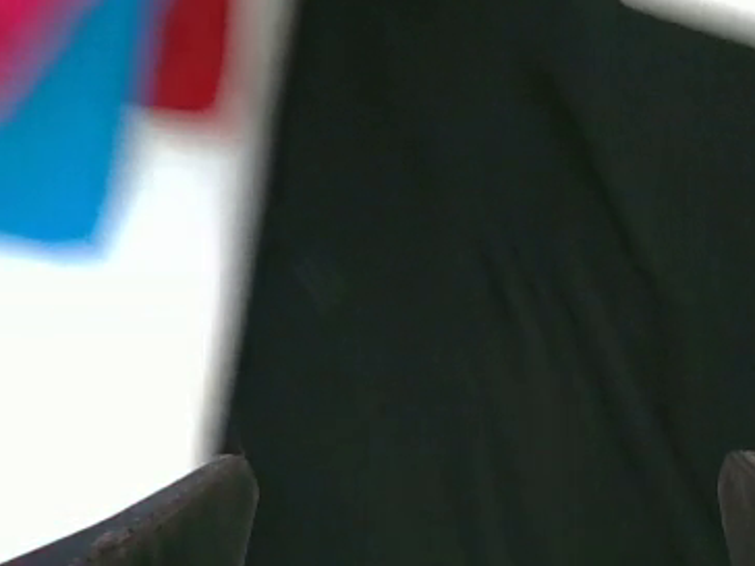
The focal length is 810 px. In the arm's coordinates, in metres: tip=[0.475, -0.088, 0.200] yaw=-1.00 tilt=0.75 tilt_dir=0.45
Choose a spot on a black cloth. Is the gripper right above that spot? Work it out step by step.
Black cloth: at (590, 245)
Going straight down, the gripper lands at: (435, 363)
Error right in the image ≈ 0.060 m
Error up in the image ≈ 0.045 m
Image right, in the arm's axes = (cos(yaw), sin(yaw)) = (cos(-1.00), sin(-1.00)) = (0.540, -0.841)
Image up, in the arm's axes = (-sin(yaw), cos(yaw)) = (0.841, 0.540)
Move = error right * image right + error up * image up = 0.060 * (0.540, -0.841) + 0.045 * (0.841, 0.540) = (0.070, -0.026) m
Goal = tip + move = (0.475, -0.088) + (0.070, -0.026) = (0.545, -0.114) m
Length of the move = sqrt(0.070^2 + (-0.026)^2) = 0.075 m
Lined up (within 0.02 m)? 0.075 >= 0.02, so no
